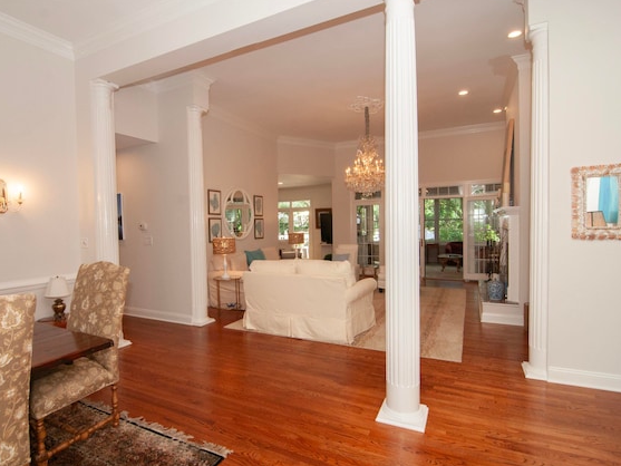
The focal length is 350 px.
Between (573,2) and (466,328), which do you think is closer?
(573,2)

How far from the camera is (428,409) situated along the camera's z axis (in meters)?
2.72

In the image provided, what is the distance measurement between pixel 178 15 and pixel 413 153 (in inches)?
106

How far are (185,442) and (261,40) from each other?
11.1ft

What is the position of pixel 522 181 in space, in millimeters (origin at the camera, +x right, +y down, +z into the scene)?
(2791, -685, 4794)

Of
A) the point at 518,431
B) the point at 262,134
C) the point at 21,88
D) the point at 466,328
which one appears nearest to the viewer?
the point at 518,431

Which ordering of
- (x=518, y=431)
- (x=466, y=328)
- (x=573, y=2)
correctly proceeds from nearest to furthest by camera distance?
(x=518, y=431) → (x=573, y=2) → (x=466, y=328)

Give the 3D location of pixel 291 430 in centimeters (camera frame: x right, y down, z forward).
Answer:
(-14, 139, 246)

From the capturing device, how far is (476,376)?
3336 mm

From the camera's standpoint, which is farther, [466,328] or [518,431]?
[466,328]

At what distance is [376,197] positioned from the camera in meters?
9.41

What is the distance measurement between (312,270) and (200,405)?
2012mm

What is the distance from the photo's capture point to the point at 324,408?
2.75 m

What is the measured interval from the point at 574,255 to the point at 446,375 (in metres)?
1.52

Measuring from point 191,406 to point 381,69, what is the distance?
15.7 ft

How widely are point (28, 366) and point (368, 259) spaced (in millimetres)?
8547

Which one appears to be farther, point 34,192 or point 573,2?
point 34,192

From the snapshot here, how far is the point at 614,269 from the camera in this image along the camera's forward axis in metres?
3.00

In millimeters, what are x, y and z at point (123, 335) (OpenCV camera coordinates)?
(-2503, 1362, 4560)

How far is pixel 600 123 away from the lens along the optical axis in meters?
3.02

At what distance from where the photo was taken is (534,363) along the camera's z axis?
3.30m

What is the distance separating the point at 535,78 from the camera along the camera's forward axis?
3.21m

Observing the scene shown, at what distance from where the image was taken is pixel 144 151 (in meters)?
5.48
